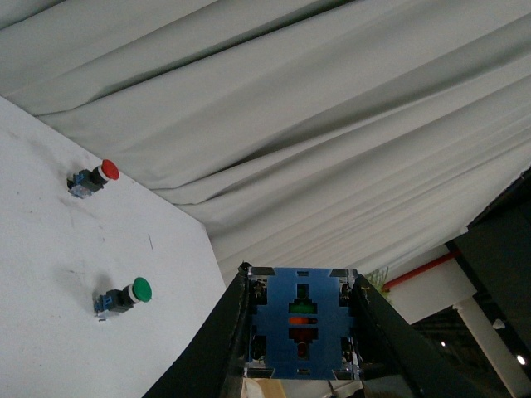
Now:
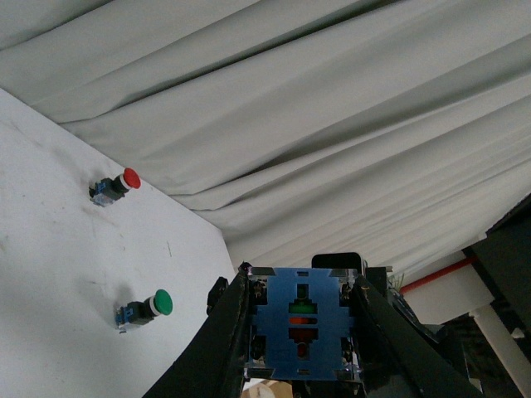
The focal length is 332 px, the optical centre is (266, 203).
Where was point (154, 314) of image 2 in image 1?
[133, 302]
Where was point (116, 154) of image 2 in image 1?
[95, 147]
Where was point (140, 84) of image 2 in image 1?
[117, 75]
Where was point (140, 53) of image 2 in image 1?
[115, 44]
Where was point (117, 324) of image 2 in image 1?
[96, 312]
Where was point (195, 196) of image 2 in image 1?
[177, 190]
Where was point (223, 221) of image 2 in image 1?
[206, 215]
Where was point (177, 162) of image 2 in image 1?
[158, 156]
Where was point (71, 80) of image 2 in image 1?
[46, 70]
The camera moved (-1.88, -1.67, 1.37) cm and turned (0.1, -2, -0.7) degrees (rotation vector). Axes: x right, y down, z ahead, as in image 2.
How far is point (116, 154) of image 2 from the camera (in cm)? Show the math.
Match in image 1: (95, 147)
Lens distortion: small
Corrected for the turn = (95, 147) rotated by (-0.1, 2, 0.7) degrees = (110, 147)
Disparity in y = 147 - 154 = -7 px, too small to triangulate
Estimated depth ~ 63.7 cm
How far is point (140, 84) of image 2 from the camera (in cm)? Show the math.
Match in image 1: (117, 75)
Lens distortion: small
Corrected for the turn = (117, 75) rotated by (-0.1, 2, 0.7) degrees = (132, 76)
Disparity in x = 132 - 140 = -8 px, too small to triangulate
Estimated depth ~ 49.3 cm
